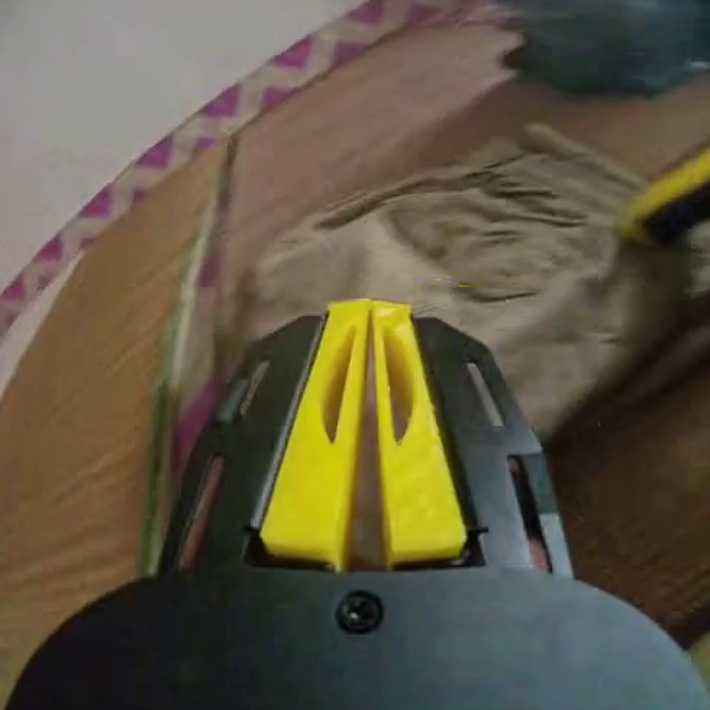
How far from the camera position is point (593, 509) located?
0.735ft

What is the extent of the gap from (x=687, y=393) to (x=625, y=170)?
26.0 centimetres

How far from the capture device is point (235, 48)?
158.7 cm

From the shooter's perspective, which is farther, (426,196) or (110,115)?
(110,115)

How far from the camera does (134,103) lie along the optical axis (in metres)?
1.619

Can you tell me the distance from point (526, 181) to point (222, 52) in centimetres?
192.7

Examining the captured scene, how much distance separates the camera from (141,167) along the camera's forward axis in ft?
5.974

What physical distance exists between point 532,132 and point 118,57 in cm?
205.3

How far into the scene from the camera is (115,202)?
188.3cm

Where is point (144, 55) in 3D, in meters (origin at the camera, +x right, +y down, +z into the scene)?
(-1.064, -1.410, 1.487)

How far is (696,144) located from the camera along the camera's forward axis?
308 millimetres

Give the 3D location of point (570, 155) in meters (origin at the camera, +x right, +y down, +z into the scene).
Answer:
(0.255, -0.230, 0.401)

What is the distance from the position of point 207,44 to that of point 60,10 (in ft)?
2.687

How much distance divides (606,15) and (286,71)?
1.785m

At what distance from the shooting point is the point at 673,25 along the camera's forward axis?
0.331 meters

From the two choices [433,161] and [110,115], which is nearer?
[433,161]

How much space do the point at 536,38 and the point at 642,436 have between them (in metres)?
0.652

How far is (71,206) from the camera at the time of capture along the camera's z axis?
1.826 meters

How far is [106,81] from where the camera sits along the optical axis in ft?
4.941

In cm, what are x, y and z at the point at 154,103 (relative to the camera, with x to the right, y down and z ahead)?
(-103.3, -121.9, 165.0)
